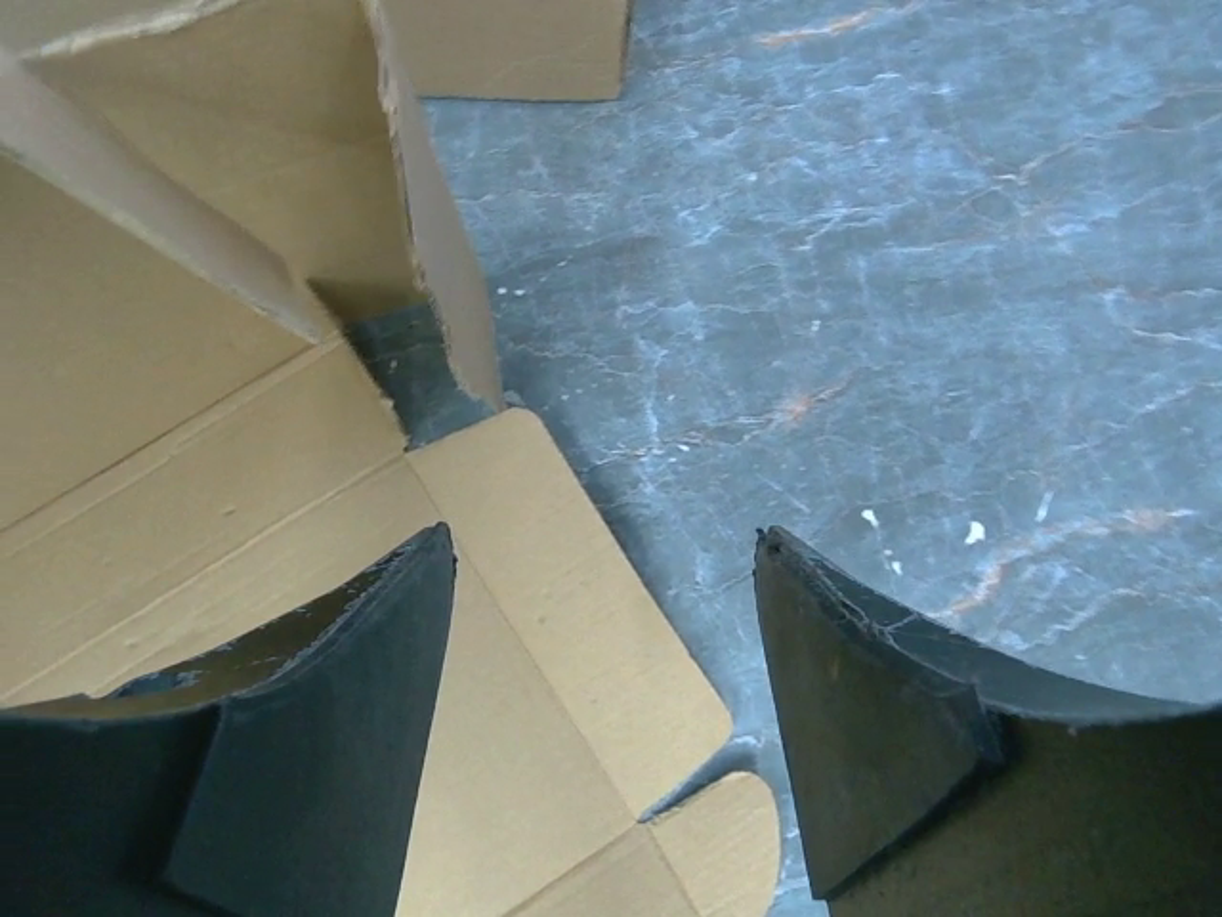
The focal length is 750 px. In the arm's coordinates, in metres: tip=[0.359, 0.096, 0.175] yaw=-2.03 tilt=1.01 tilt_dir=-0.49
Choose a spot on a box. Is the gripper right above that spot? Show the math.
Box: pixel (210, 469)
Spot straight below the gripper: (585, 546)
Offset right in the picture ≈ -0.155 m
Offset up in the picture ≈ 0.032 m
Picture right, in the arm's axes = (cos(yaw), sin(yaw)) = (cos(-2.03), sin(-2.03)) = (-0.443, -0.896)
Picture up, in the arm's axes = (-sin(yaw), cos(yaw)) = (0.896, -0.443)
Move = offset right · picture right + offset up · picture up = -0.155 · (-0.443, -0.896) + 0.032 · (0.896, -0.443) = (0.097, 0.125) m
Goal = tip + move = (0.359, 0.096) + (0.097, 0.125) = (0.456, 0.221) m
Distance to move = √(0.097² + 0.125²) = 0.158 m
Lined up (within 0.02 m)? 0.158 ≥ 0.02, so no
